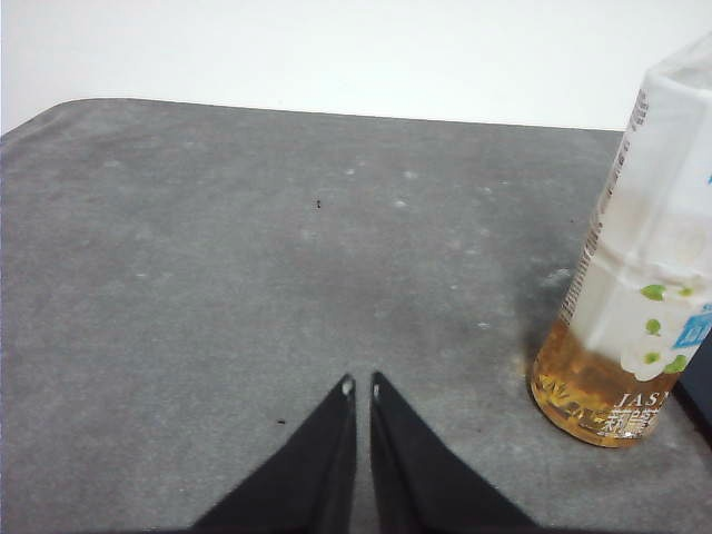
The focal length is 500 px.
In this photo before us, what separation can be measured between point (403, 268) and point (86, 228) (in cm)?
25.0

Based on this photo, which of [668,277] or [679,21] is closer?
[668,277]

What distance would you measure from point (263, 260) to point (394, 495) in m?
0.303

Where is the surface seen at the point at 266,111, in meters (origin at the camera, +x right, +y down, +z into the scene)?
(-0.132, -0.210, 0.681)

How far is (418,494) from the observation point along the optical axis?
0.073 m

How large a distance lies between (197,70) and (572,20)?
474mm

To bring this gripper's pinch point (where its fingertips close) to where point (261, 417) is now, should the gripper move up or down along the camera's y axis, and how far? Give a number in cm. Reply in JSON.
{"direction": "down", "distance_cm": 4.7}

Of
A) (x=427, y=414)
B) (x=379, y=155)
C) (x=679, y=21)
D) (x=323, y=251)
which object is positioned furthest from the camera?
(x=679, y=21)

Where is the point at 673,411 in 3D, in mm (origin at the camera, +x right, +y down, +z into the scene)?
(170, 79, 280)

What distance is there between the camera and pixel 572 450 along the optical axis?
0.253 meters

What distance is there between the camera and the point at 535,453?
0.821 ft

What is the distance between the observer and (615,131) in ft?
2.309

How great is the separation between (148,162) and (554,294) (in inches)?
15.83

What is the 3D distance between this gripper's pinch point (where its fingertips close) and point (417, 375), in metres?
0.171

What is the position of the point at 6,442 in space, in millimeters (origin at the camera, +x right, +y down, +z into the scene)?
(-167, 82, 236)

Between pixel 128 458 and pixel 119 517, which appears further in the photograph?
pixel 128 458

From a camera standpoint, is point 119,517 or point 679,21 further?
point 679,21

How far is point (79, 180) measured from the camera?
1.528 feet

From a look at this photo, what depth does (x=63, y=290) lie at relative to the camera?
33.2 cm

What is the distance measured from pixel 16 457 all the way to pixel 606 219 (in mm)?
278

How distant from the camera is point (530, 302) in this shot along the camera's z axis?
0.356m

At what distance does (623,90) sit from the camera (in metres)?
0.675

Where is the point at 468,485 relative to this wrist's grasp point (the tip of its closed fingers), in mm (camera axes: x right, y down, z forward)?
(14, 3, -48)

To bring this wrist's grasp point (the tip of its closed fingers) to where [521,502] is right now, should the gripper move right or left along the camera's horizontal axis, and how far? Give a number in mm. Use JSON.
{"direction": "right", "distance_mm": 69}

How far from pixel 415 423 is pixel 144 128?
598 mm

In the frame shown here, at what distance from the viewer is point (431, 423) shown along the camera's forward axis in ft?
0.856

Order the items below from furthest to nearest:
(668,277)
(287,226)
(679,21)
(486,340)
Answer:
(679,21) → (287,226) → (486,340) → (668,277)
